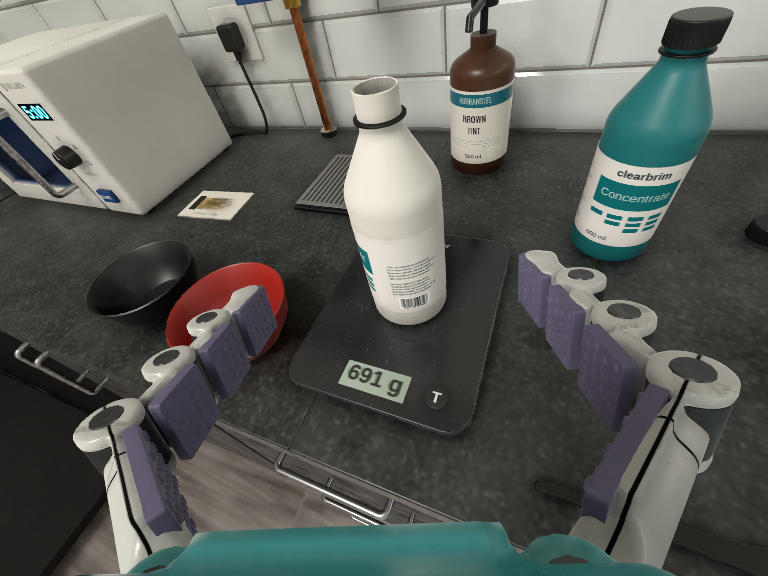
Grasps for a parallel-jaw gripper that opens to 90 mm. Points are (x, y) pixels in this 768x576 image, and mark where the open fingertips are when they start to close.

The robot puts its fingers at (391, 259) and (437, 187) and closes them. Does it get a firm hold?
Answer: No

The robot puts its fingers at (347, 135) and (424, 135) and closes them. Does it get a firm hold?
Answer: Yes

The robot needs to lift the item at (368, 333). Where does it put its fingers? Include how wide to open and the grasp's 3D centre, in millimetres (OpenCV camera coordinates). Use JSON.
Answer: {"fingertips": [[330, 154], [438, 132]], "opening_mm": 70, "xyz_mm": [0, -91, 215]}

